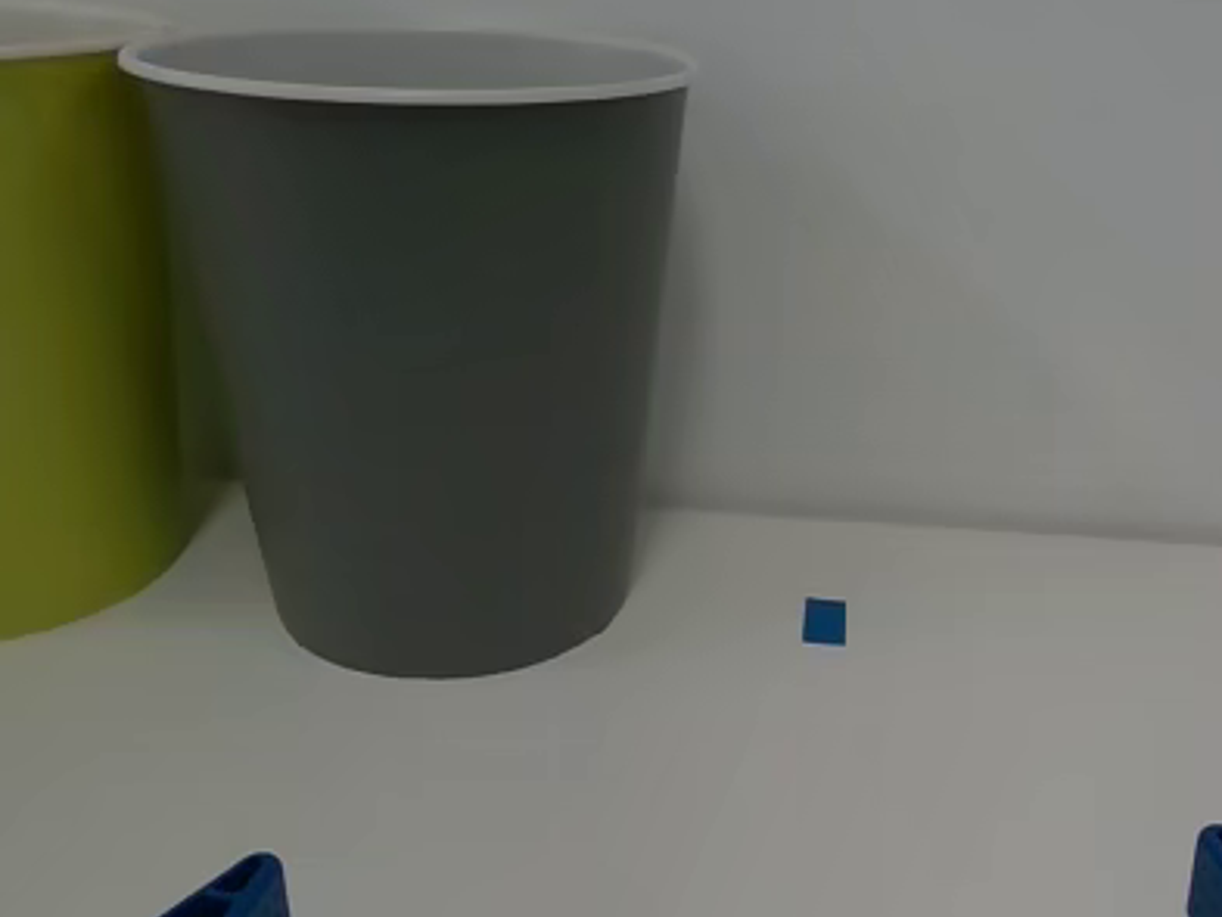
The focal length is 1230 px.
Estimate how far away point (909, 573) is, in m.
0.593
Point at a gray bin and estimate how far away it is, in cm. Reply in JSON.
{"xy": [455, 365], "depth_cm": 42.4}
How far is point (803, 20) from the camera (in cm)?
53.7
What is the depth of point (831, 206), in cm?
57.4
